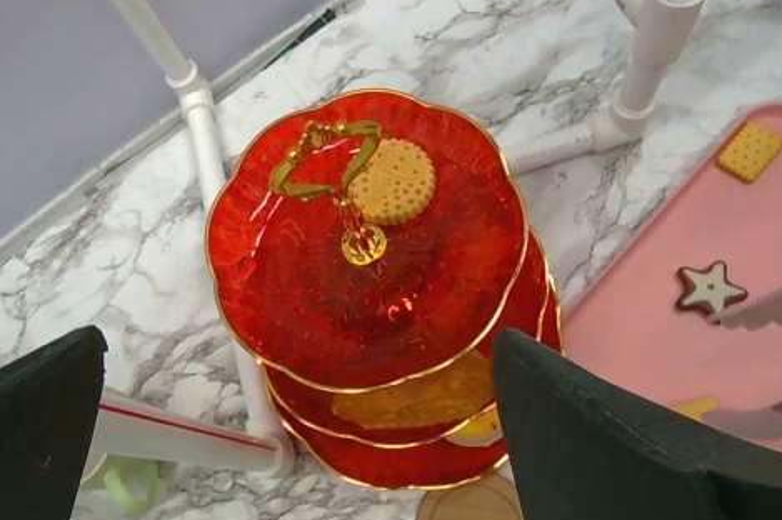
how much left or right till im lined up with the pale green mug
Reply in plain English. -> Around 14.0 centimetres to the left.
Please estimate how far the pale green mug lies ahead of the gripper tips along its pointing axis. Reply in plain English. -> 10.4 centimetres.
